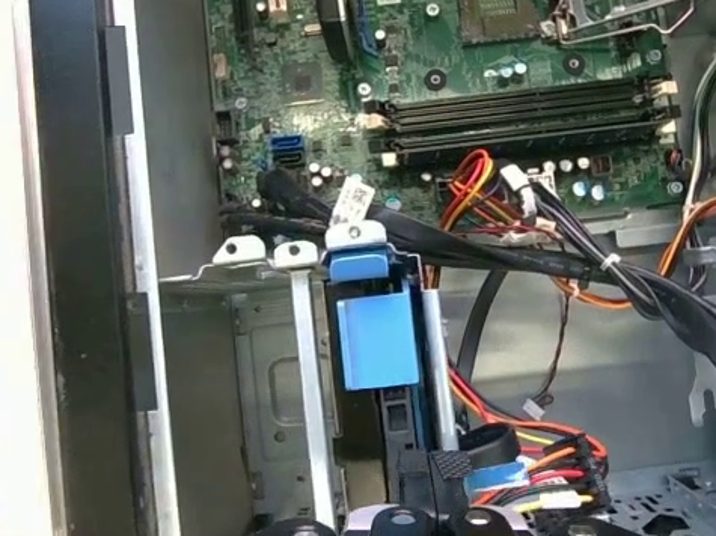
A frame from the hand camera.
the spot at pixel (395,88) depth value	31.7 cm.
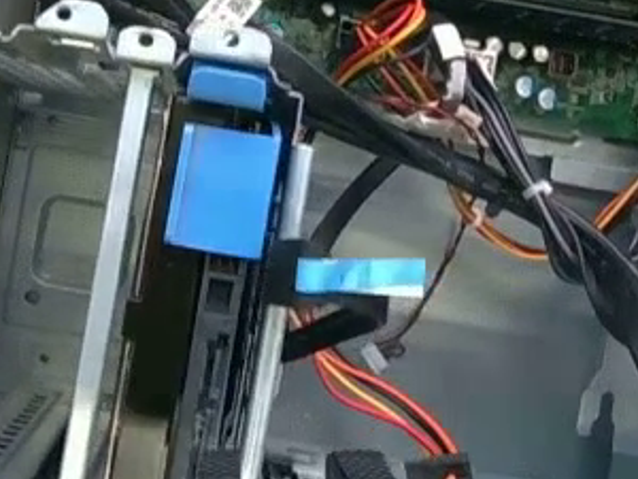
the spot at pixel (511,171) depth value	27.4 cm.
